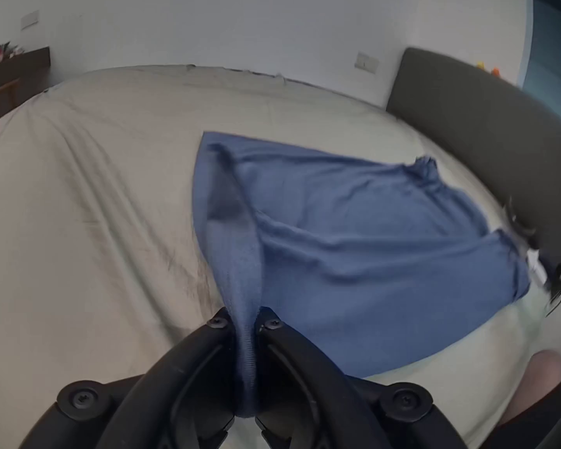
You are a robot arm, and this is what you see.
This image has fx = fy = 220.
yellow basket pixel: Not in frame.
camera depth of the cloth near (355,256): 22.3 centimeters.
